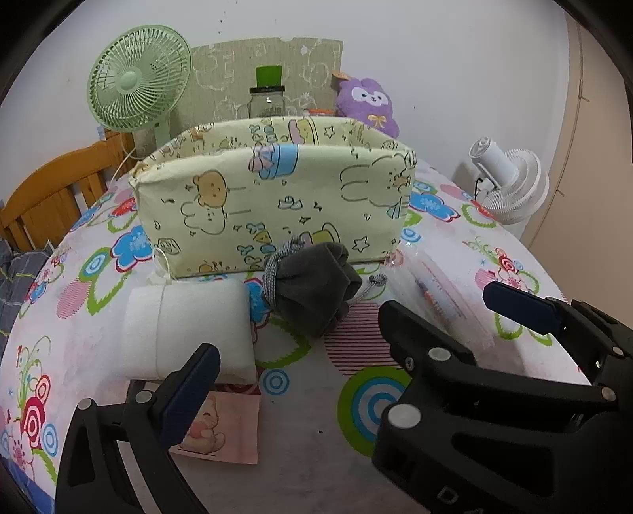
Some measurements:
I want to know how far the pale yellow cartoon-print fabric box at [277, 198] is from the camera. [mm] Number only.
Answer: 144
Estimate the camera's range to the white folded cloth at [186, 328]. [mm] Number only.
Answer: 120
I need to know which of the grey drawstring pouch at [317, 289] and the spot at pixel [365, 81] is farther from the camera.
Answer: spot at pixel [365, 81]
From where the camera stands, is the pink cartoon packet at [222, 427] or the spot at pixel [433, 173] closer?
Answer: pink cartoon packet at [222, 427]
Guess how far the green lid at [269, 76] is from the lens. [mm] Number only.
Answer: 345
depth from camera for the spot at pixel [512, 183]
[mm] Number only.
Answer: 519
which one closer to camera, the spot at pixel [421, 319] or the spot at pixel [326, 435]?
Answer: spot at pixel [421, 319]
Do you think the spot at pixel [342, 235] or the spot at pixel [278, 433] is closer to the camera?
Answer: spot at pixel [278, 433]
